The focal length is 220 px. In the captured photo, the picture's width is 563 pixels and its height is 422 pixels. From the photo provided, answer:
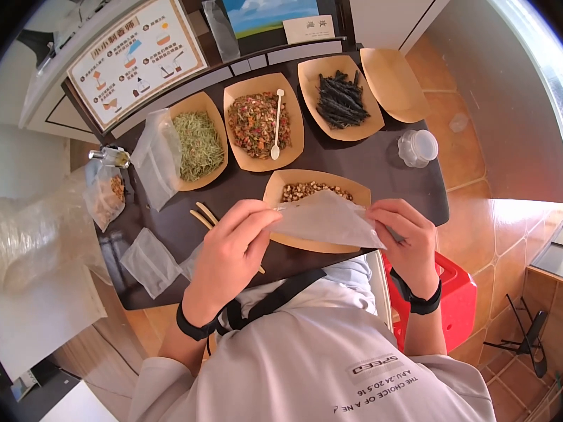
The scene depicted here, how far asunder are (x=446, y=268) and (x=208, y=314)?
2.548 feet

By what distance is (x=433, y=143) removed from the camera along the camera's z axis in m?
0.294

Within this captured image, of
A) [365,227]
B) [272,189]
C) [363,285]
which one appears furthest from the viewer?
[363,285]

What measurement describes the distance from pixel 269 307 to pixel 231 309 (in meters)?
0.084

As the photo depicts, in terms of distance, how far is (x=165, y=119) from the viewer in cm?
31.7

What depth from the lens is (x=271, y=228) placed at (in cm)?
24.3

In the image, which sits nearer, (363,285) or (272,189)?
(272,189)

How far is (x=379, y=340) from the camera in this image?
0.210 metres

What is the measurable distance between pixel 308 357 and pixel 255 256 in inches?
5.18

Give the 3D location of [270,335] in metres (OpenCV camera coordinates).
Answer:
(-0.016, 0.166, 0.257)

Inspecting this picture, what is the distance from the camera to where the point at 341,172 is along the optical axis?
465.3 centimetres

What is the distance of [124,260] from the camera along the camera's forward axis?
368 mm

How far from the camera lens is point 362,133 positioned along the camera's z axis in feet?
1.098

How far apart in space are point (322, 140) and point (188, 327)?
1.263 ft

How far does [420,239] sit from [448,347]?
0.674 m

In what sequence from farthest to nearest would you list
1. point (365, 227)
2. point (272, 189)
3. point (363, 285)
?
point (363, 285) > point (272, 189) > point (365, 227)

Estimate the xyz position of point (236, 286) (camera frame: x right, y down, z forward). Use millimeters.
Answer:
(-51, 86, 233)

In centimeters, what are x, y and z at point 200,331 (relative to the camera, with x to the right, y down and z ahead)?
(-10.5, 15.2, 23.1)

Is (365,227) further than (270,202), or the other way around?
(270,202)

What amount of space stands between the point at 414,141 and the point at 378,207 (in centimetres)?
15.3

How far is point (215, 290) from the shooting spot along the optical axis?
216mm

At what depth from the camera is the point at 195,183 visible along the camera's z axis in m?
0.353
